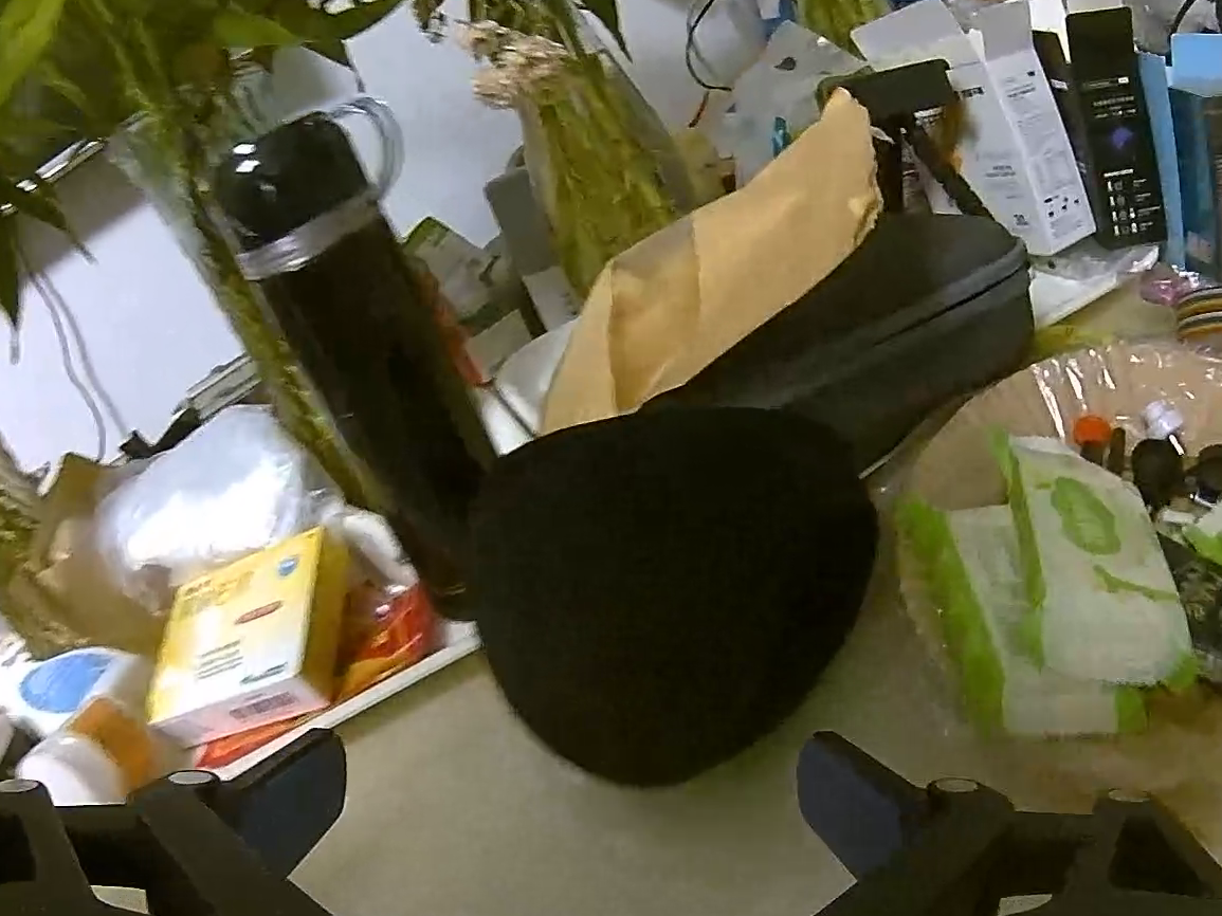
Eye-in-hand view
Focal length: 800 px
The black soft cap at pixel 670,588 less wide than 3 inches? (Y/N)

N

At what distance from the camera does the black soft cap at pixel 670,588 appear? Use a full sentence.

The range from the camera to the black soft cap at pixel 670,588 is 9.1 inches.

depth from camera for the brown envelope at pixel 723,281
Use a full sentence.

The camera sees the brown envelope at pixel 723,281 at a depth of 12.1 inches.

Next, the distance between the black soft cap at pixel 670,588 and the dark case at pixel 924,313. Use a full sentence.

A string stretched from the black soft cap at pixel 670,588 to the dark case at pixel 924,313 would measure 7.0 inches.

